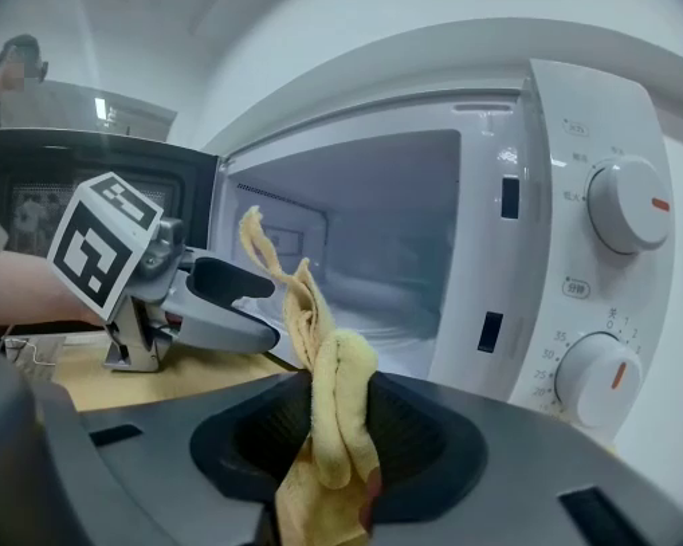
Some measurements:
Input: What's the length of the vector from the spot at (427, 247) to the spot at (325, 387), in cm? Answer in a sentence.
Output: The straight-line distance between the spot at (427, 247) and the spot at (325, 387) is 35.2 cm.
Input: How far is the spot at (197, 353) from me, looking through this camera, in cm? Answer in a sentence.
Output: From the lens, the spot at (197, 353) is about 19.7 cm away.
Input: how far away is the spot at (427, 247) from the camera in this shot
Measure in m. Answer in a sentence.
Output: Looking through the camera, the spot at (427, 247) is about 0.380 m away.
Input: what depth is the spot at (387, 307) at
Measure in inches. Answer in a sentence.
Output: Looking through the camera, the spot at (387, 307) is about 12.7 in away.
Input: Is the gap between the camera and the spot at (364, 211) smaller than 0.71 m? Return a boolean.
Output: true
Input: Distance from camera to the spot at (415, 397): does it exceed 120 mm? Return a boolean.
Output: false
